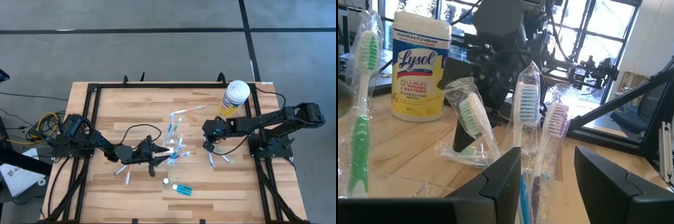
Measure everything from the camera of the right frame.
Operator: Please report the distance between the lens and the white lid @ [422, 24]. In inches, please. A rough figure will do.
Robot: 15
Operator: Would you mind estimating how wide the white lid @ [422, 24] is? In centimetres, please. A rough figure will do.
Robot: 4
